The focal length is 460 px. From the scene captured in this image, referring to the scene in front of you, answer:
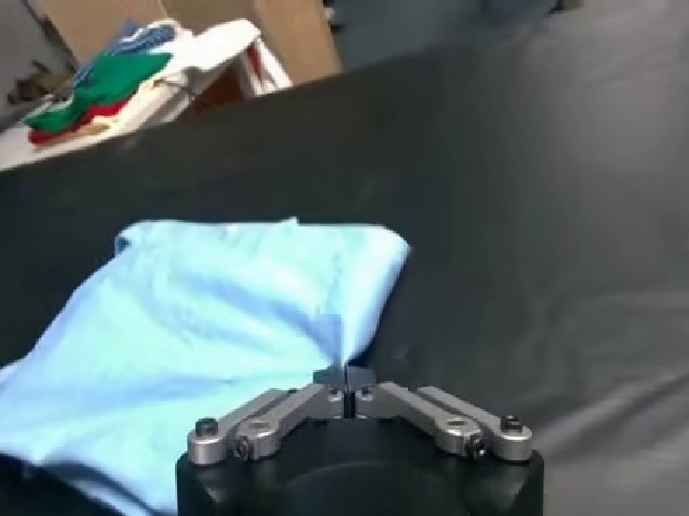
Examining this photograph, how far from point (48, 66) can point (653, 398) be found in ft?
14.610

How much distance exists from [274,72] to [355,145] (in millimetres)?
930

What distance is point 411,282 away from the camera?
0.278 meters

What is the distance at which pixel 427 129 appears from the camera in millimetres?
402

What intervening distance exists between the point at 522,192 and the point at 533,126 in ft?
0.250

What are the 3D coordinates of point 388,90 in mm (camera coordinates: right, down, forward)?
(45, -175, 489)

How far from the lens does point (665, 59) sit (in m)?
0.348

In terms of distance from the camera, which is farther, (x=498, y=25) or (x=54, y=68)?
(x=54, y=68)

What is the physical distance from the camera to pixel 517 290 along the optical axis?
9.71 inches

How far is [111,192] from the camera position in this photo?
1.893ft

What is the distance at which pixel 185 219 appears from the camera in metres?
0.445

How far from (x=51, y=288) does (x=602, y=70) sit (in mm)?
530

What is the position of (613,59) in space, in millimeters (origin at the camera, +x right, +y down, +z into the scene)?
(211, -155, 373)

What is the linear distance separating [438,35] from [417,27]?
0.317 metres

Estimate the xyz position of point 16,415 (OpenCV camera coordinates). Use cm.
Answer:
(-18.4, 8.8, 24.5)

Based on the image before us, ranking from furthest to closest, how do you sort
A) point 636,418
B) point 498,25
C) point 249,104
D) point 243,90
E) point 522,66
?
point 498,25 > point 243,90 > point 249,104 > point 522,66 > point 636,418

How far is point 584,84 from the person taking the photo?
1.190ft

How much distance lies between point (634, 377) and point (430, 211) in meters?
0.163

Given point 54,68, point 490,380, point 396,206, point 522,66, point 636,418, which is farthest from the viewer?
point 54,68

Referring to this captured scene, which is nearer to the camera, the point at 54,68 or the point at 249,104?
the point at 249,104

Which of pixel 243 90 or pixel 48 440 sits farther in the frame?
pixel 243 90

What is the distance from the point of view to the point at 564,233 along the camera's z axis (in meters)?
0.264

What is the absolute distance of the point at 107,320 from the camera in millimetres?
280
